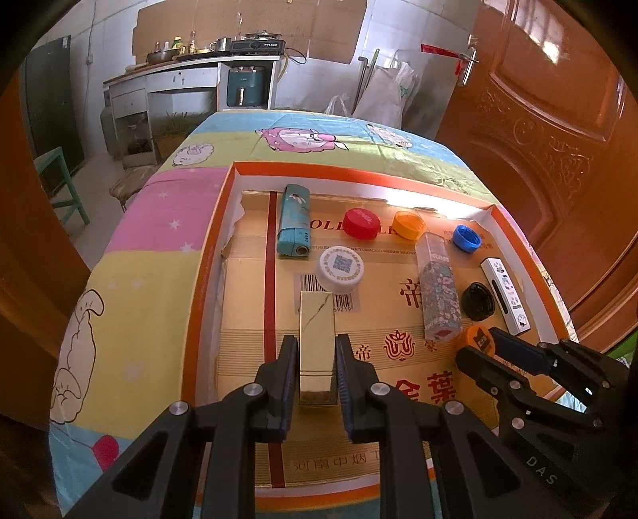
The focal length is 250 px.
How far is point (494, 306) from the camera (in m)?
0.16
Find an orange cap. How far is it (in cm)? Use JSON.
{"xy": [408, 224], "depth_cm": 19.9}
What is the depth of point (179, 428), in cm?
5.5
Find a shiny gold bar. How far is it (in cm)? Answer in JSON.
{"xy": [318, 375], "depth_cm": 10.9}
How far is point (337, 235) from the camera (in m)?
0.19
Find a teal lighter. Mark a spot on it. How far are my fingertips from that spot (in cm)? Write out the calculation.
Where the fingertips would meet: pixel (316, 343), depth ≈ 13.1 cm
Teal lighter: pixel (293, 238), depth ≈ 15.9 cm
Forward = object depth − fingertip depth = 15.9 − 13.1 = 2.8 cm
Right of the fingertips ≈ -1.5 cm
Down from the fingertips ≈ -6.1 cm
Straight-line distance = √(forward² + right² + down²) = √(2.8² + (-1.5)² + (-6.1)²) = 6.9 cm
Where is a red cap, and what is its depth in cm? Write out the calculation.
Location: (362, 224)
Opposite edges: (343, 217), (380, 230)
Span in pixels = √((380 − 343)² + (230 − 217)²) = 39 px
Actual span ≈ 3.0 cm
Distance from the camera = focal length × actual span / span in pixels = 250 × 3.0 / 39 = 19.2 cm
